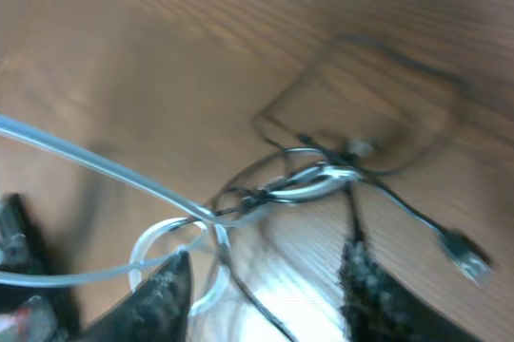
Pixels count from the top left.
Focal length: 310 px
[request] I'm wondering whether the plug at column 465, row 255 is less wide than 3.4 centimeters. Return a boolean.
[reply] true
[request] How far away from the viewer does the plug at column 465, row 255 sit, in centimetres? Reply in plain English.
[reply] The range from the camera to the plug at column 465, row 255 is 19.6 centimeters.
